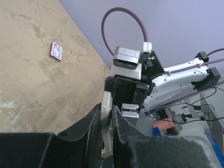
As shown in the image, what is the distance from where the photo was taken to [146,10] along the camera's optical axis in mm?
653

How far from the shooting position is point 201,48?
2.249 ft

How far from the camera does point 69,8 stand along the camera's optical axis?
2.347 feet

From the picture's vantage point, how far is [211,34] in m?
0.648

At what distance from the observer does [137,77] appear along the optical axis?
260 mm

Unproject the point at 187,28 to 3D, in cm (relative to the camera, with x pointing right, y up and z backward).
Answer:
(35.6, 27.4, -65.7)

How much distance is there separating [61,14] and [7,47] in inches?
14.68

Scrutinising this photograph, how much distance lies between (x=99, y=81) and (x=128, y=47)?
0.867ft

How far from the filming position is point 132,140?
0.108 ft

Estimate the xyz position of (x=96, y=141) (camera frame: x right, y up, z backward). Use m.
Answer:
(-0.013, -0.040, -0.097)

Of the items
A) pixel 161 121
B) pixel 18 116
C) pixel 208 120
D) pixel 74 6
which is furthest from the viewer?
pixel 161 121

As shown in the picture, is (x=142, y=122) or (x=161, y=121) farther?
(x=161, y=121)

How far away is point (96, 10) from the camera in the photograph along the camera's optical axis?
2.283ft

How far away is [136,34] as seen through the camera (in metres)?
0.712

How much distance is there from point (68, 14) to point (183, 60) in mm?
666

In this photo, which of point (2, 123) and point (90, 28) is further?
point (90, 28)

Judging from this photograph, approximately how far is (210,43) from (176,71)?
0.425 metres

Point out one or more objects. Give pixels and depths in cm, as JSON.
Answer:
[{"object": "small pink-and-white card", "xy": [56, 51], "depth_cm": 48.3}, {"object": "stapler", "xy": [106, 117], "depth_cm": 12.4}]
